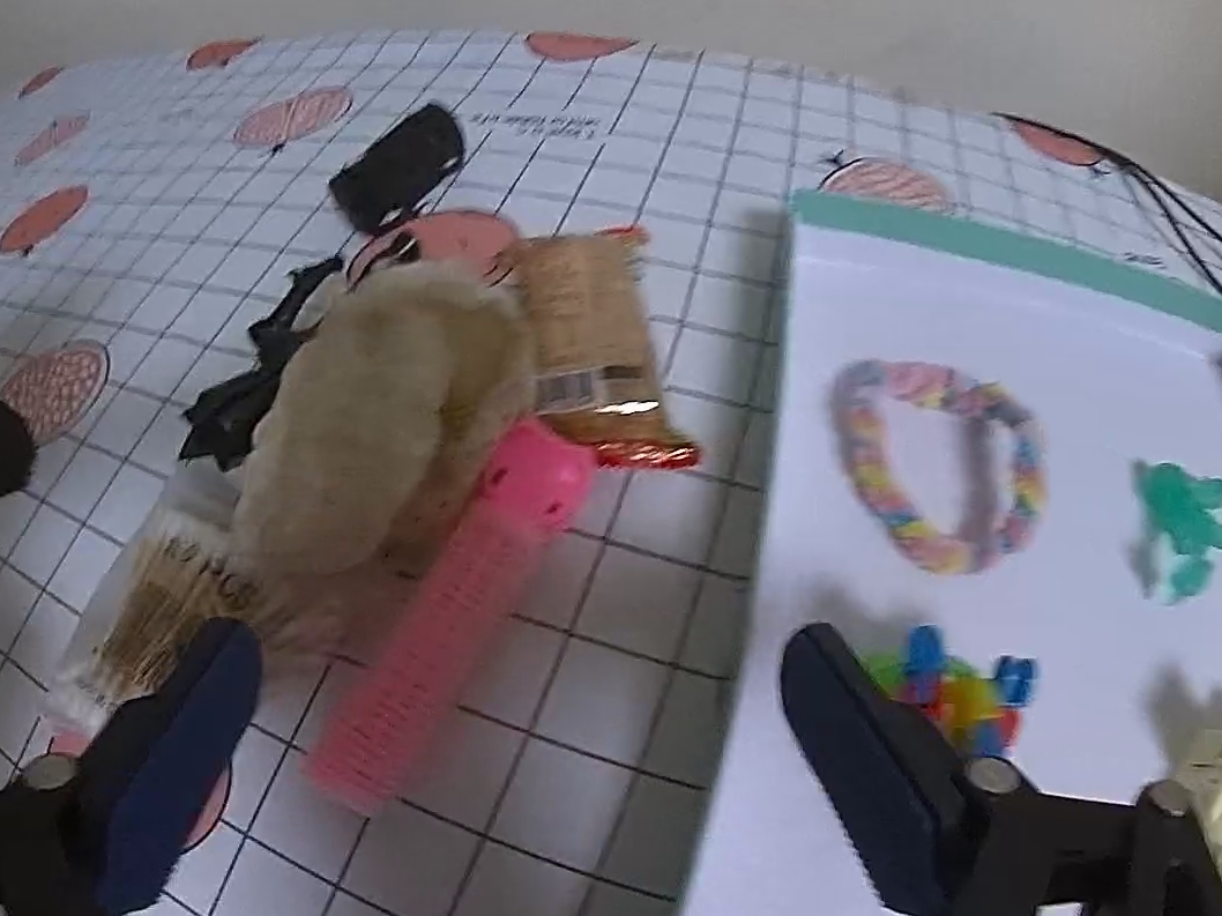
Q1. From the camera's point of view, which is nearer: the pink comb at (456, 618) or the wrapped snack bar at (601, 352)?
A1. Should be the pink comb.

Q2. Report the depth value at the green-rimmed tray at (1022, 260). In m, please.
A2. The depth is 0.215m.

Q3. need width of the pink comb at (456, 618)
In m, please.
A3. About 0.022m across.

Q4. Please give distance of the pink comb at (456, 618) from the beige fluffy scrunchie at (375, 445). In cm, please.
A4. Looks like 4.5cm.

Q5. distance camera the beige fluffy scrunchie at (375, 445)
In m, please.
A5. Depth: 0.161m.

